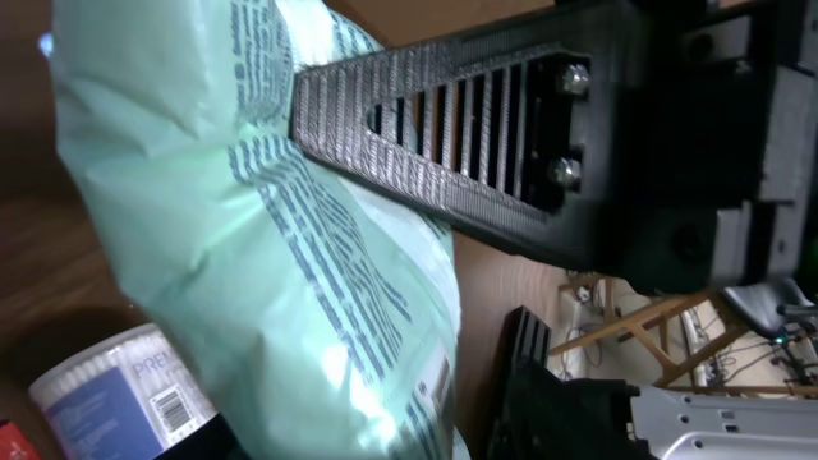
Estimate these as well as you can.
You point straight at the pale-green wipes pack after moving 16 mm left and 41 mm up.
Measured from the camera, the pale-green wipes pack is 59 mm away.
